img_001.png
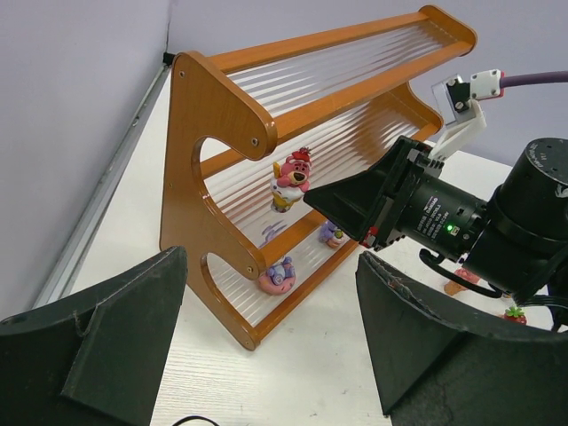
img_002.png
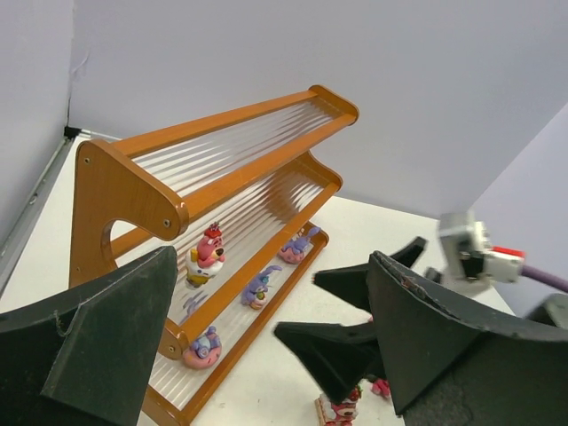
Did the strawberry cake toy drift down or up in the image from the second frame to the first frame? Up
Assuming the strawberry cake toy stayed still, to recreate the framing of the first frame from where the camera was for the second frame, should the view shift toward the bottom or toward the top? Toward the bottom
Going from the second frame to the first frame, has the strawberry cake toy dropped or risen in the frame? Risen
